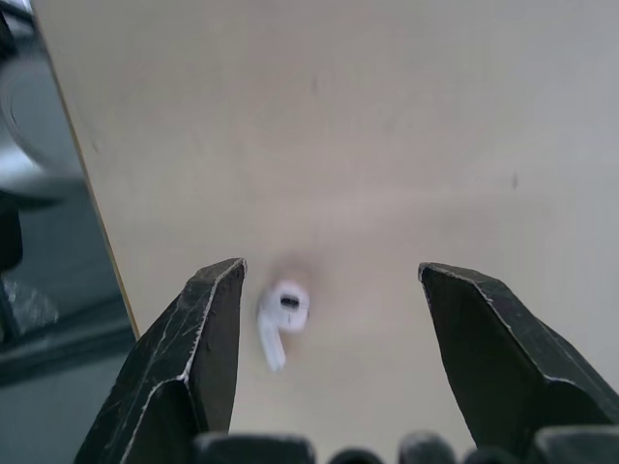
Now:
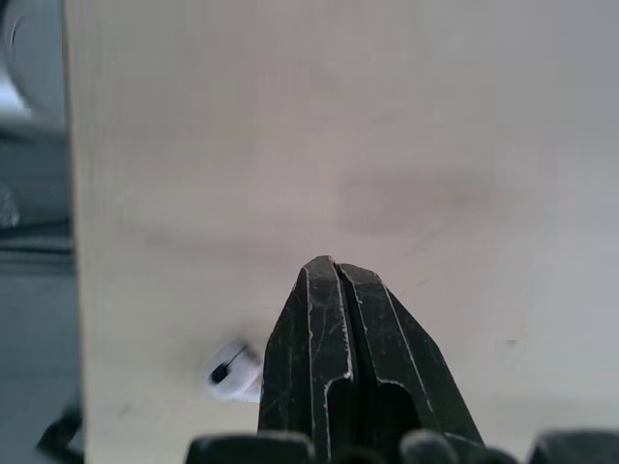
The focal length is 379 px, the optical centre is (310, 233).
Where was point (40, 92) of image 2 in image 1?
[43, 148]
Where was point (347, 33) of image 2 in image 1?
out of view
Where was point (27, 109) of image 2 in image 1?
[36, 167]
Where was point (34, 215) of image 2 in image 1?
[70, 310]
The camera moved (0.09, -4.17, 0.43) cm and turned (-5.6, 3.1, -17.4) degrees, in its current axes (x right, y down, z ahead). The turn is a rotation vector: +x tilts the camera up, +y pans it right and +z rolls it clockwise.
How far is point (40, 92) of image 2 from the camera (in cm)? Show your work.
Match in image 1: (43, 148)
Lens distortion: small
Corrected for the turn = (43, 148) rotated by (5.6, -3.1, 17.4) degrees = (47, 18)
Parallax in y = 18 − 92 = -74 px
Pixels from centre = 18 − 233 = -215 px
Depth = (focal length × move down − pixels from centre × move ahead) ÷ parallax = (379 × (-4.17) − (-215) × 0.43) ÷ (-74) = (-1580.43 − (-92.45)) ÷ (-74) = -1487.98 ÷ (-74) = 20.1 cm
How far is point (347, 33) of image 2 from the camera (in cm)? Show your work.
Match in image 1: out of view, so can't triangulate
Estimated depth ≈ 10.2 cm
